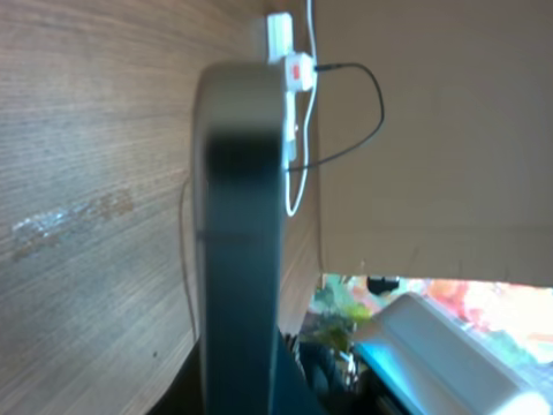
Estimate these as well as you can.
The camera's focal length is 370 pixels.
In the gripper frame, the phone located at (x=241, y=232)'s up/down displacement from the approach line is 47 mm up.
